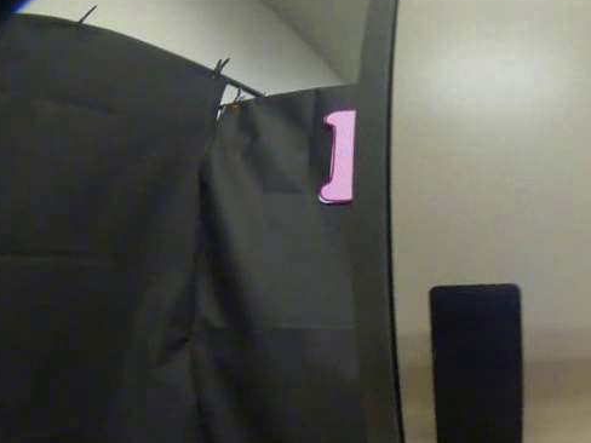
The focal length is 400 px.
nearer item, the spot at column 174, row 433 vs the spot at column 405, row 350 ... the spot at column 405, row 350
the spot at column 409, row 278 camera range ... 15.9cm
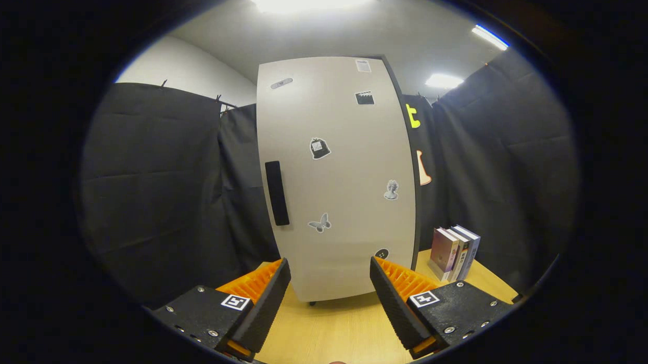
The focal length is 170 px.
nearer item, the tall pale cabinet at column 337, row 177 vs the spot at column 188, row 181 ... the tall pale cabinet at column 337, row 177
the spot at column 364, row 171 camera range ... 32.9cm
